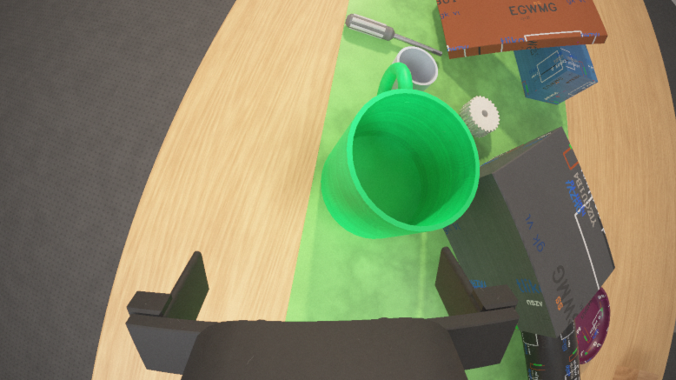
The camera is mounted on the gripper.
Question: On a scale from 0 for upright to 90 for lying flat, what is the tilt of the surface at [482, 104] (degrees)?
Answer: 90

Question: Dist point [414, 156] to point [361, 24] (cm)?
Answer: 12.8

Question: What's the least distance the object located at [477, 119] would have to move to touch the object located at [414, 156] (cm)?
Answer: 6.4

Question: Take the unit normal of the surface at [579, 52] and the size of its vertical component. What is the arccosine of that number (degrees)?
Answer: 0

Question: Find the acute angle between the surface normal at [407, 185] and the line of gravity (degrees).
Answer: 0

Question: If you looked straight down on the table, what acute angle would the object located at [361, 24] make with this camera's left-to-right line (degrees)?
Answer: 14

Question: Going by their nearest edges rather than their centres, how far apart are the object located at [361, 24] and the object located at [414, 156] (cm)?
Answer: 6.5

